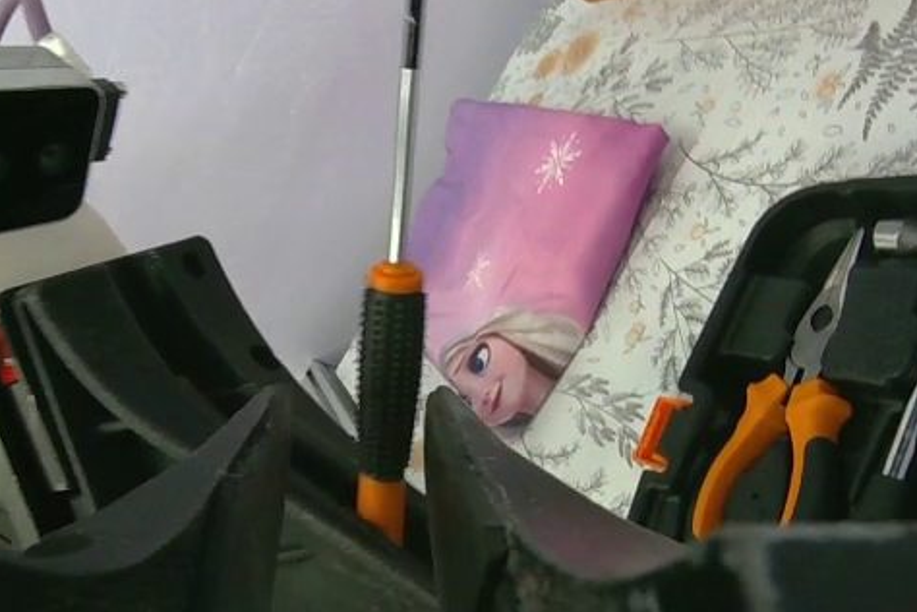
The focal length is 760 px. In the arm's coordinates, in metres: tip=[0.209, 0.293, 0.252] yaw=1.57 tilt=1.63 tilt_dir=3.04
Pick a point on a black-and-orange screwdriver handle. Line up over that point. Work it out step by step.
Black-and-orange screwdriver handle: pixel (393, 310)
Spot straight below the gripper: (385, 418)
Offset right in the picture: about 0.018 m
Offset up in the picture: about 0.009 m
Picture right, in the arm's axes = (cos(yaw), sin(yaw)) = (cos(1.57), sin(1.57)) = (0.001, 1.000)
Picture up, in the arm's axes = (-sin(yaw), cos(yaw)) = (-1.000, 0.001)
Move = offset right * picture right + offset up * picture up = 0.018 * (0.001, 1.000) + 0.009 * (-1.000, 0.001) = (-0.009, 0.018) m
Goal = tip + move = (0.209, 0.293) + (-0.009, 0.018) = (0.200, 0.311) m
Length of the move = sqrt((-0.009)^2 + 0.018^2) = 0.02012 m
Lined up before the move (within 0.02 m)? 0.02012 >= 0.02, so no
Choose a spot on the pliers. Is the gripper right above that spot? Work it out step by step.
Pliers: pixel (798, 403)
Spot straight below the gripper: (385, 418)
Offset right in the picture: about -0.005 m, after correcting for the viewing angle (in raw pixels, the point is right of the landing spot)
Offset up in the picture: about 0.101 m
Picture right, in the arm's axes = (cos(yaw), sin(yaw)) = (cos(1.57), sin(1.57)) = (0.001, 1.000)
Picture up, in the arm's axes = (-sin(yaw), cos(yaw)) = (-1.000, 0.001)
Move = offset right * picture right + offset up * picture up = -0.005 * (0.001, 1.000) + 0.101 * (-1.000, 0.001) = (-0.101, -0.005) m
Goal = tip + move = (0.209, 0.293) + (-0.101, -0.005) = (0.108, 0.288) m
Length of the move = sqrt((-0.101)^2 + (-0.005)^2) = 0.101 m
Lined up (within 0.02 m)? 0.101 >= 0.02, so no
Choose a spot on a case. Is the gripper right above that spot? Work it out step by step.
Case: pixel (875, 359)
Spot straight below the gripper: (385, 418)
Offset right in the picture: about 0.028 m
Offset up in the picture: about 0.101 m
Picture right, in the arm's axes = (cos(yaw), sin(yaw)) = (cos(1.57), sin(1.57)) = (0.001, 1.000)
Picture up, in the arm's axes = (-sin(yaw), cos(yaw)) = (-1.000, 0.001)
Move = offset right * picture right + offset up * picture up = 0.028 * (0.001, 1.000) + 0.101 * (-1.000, 0.001) = (-0.101, 0.028) m
Goal = tip + move = (0.209, 0.293) + (-0.101, 0.028) = (0.108, 0.321) m
Length of the move = sqrt((-0.101)^2 + 0.028^2) = 0.105 m
Lined up (within 0.02 m)? 0.105 >= 0.02, so no
